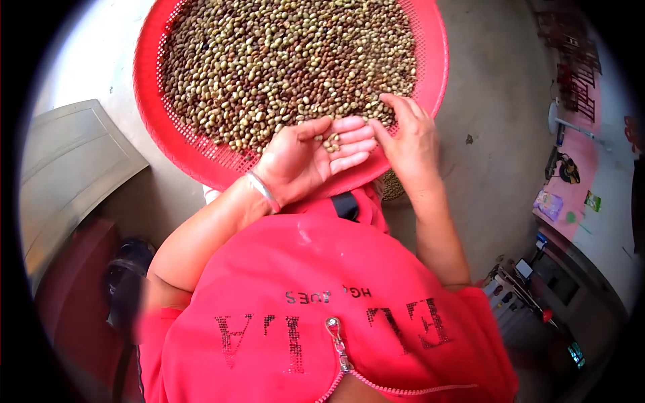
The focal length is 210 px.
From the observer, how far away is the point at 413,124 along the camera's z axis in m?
0.231

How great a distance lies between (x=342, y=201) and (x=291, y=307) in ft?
0.584

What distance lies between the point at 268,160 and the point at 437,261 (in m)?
0.268

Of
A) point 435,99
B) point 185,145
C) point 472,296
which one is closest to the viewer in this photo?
point 472,296

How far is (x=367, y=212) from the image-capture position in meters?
0.310

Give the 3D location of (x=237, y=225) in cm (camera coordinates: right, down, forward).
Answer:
(-11.5, 2.3, 22.5)

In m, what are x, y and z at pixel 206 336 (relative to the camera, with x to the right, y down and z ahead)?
(-0.094, 0.096, 0.108)

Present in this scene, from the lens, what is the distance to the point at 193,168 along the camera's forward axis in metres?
0.224

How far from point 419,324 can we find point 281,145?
0.222 m

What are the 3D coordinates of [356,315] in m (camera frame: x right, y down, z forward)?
(0.017, 0.082, 0.140)

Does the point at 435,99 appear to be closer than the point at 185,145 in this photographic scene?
No

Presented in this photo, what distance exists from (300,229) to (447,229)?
0.675 ft

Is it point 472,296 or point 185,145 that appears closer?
point 472,296

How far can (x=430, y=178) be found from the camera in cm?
24.9

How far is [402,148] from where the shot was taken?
0.806ft

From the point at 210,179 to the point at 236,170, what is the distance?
50 millimetres

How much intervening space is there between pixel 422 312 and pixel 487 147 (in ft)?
4.480

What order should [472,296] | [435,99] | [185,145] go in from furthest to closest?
[435,99] > [185,145] > [472,296]

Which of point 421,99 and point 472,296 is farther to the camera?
point 421,99

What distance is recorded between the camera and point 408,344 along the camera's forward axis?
0.424ft

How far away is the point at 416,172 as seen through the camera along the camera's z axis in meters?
0.248

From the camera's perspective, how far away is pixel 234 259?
6.61 inches

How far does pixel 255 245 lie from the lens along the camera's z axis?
186 mm
